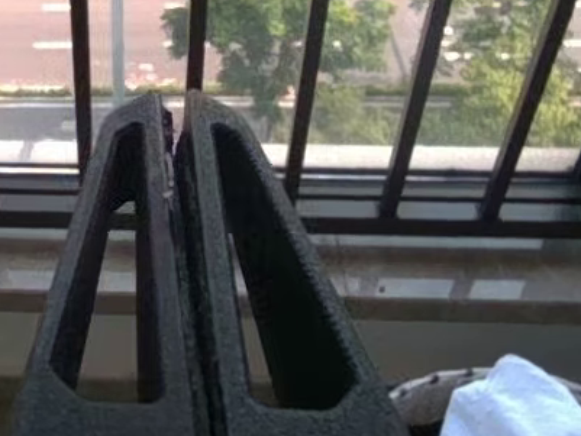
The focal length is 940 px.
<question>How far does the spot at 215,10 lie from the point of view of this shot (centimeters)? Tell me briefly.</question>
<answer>The estimated depth of the spot at 215,10 from the camera is 103.3 centimeters.</answer>
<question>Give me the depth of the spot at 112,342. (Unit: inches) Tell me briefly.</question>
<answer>From the viewpoint of this photo, the spot at 112,342 is 47.1 inches away.</answer>
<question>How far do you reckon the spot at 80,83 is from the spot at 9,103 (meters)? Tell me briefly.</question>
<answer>Measured point to point, the spot at 80,83 and the spot at 9,103 are 0.117 meters apart.</answer>
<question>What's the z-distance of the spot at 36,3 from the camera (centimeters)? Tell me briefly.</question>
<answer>The spot at 36,3 sits 99.6 centimeters from the camera.</answer>
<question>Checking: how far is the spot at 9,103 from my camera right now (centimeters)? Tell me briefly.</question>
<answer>The range from the camera to the spot at 9,103 is 109.9 centimeters.</answer>
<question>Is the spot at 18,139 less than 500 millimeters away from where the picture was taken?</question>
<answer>No</answer>
